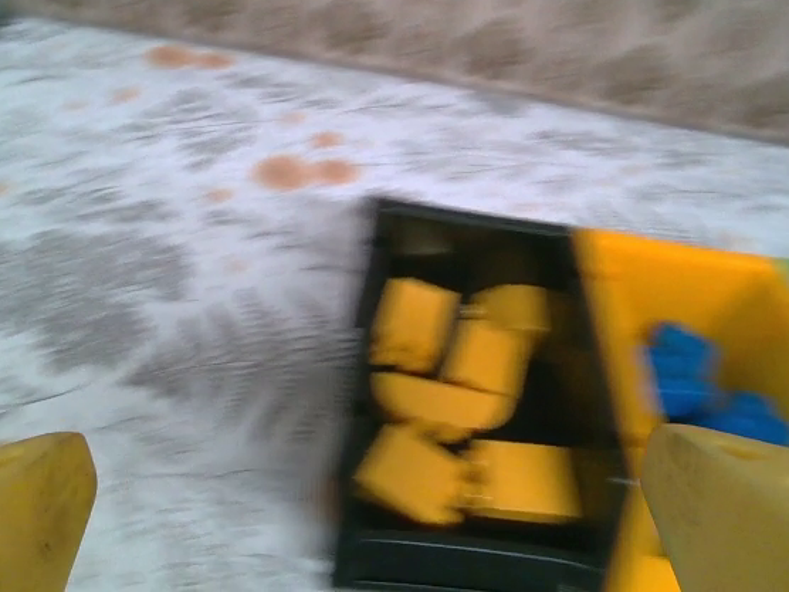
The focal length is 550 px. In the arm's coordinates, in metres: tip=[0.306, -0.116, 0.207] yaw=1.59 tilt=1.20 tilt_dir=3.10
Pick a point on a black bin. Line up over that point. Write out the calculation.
Black bin: pixel (466, 562)
Spot straight below the gripper: below the picture
Offset right in the picture ~ 0.066 m
Offset up in the picture ~ 0.021 m
Picture right, in the arm's axes = (cos(yaw), sin(yaw)) = (cos(1.59), sin(1.59)) = (-0.019, 1.000)
Picture up, in the arm's axes = (-sin(yaw), cos(yaw)) = (-1.000, -0.019)
Move = offset right * picture right + offset up * picture up = 0.066 * (-0.019, 1.000) + 0.021 * (-1.000, -0.019) = (-0.022, 0.066) m
Goal = tip + move = (0.306, -0.116) + (-0.022, 0.066) = (0.284, -0.050) m
Length of the move = sqrt((-0.022)**2 + 0.066**2) = 0.070 m
Lined up before moving (within 0.02 m)? 0.070 >= 0.02, so no
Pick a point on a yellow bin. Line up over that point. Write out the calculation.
Yellow bin: pixel (664, 301)
Spot straight below the gripper: below the picture
Offset right in the picture ~ 0.209 m
Offset up in the picture ~ 0.164 m
Picture right, in the arm's axes = (cos(yaw), sin(yaw)) = (cos(1.59), sin(1.59)) = (-0.019, 1.000)
Picture up, in the arm's axes = (-sin(yaw), cos(yaw)) = (-1.000, -0.019)
Move = offset right * picture right + offset up * picture up = 0.209 * (-0.019, 1.000) + 0.164 * (-1.000, -0.019) = (-0.168, 0.206) m
Goal = tip + move = (0.306, -0.116) + (-0.168, 0.206) = (0.138, 0.090) m
Length of the move = sqrt((-0.168)**2 + 0.206**2) = 0.266 m
Lined up before moving (within 0.02 m)? 0.266 >= 0.02, so no
